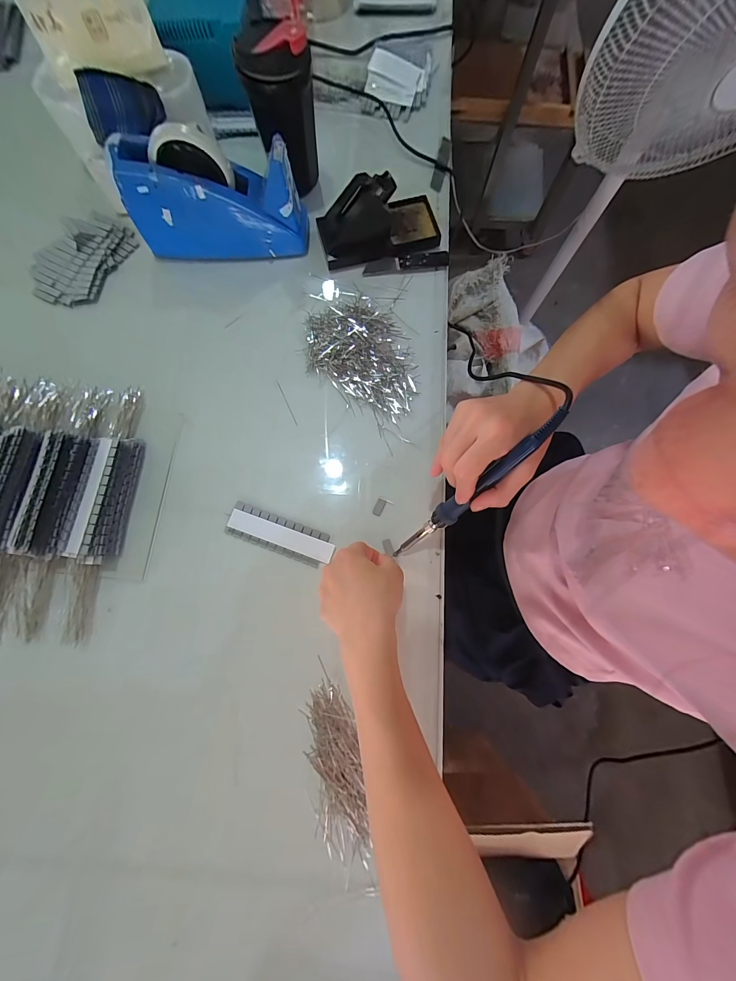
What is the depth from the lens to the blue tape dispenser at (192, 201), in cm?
41.5
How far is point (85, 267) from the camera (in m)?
0.44
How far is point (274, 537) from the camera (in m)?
0.38
